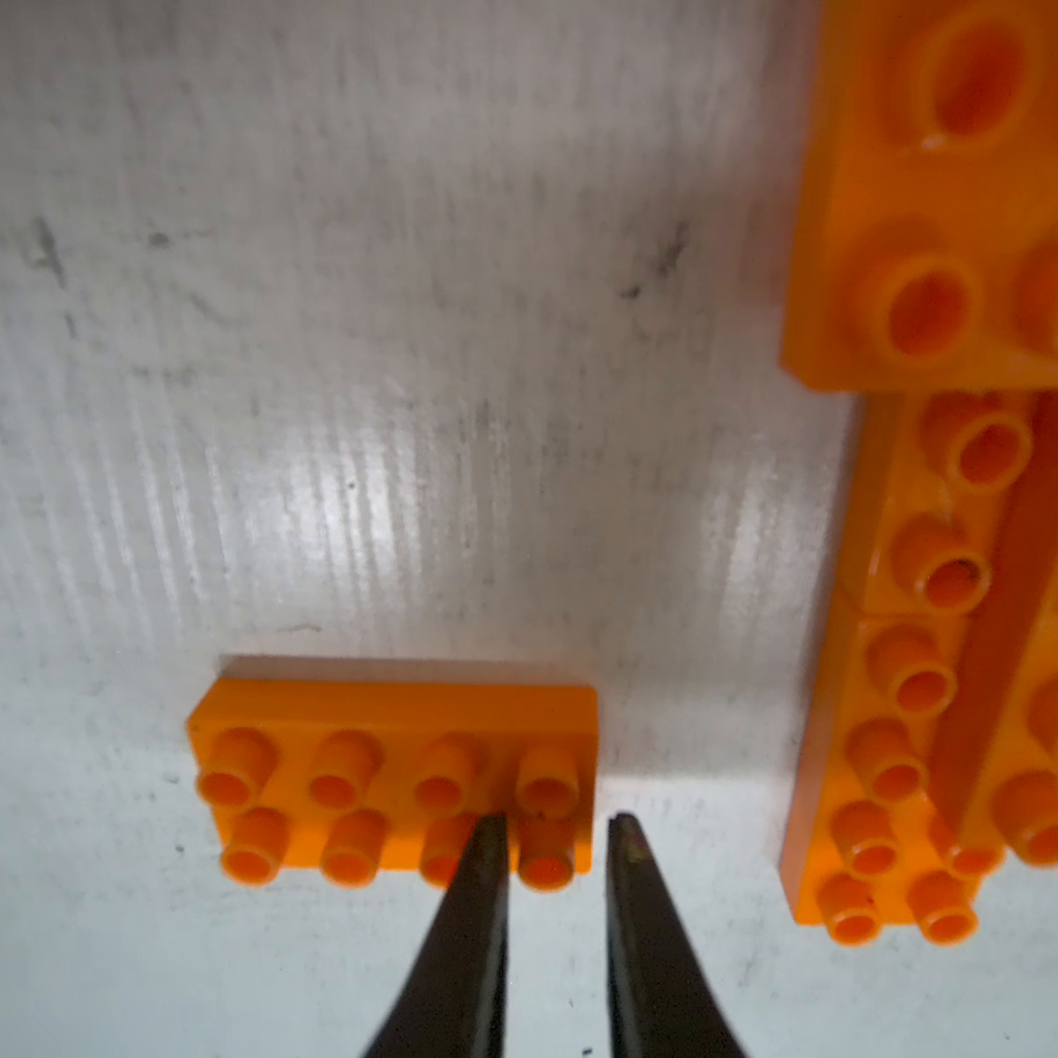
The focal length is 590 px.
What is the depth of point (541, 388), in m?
0.082
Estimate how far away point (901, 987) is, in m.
0.134
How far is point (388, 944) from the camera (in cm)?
12.5
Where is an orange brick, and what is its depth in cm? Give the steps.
Pixel: (346, 777)
Edges: (388, 868), (393, 684)
Apparent span = sqrt((393 - 388)**2 + (868 - 684)**2) = 184 px
Real span ~ 3.1 cm
Distance from the camera = focal length * real span / apparent span = 590 * 3.1 / 184 = 9.9 cm
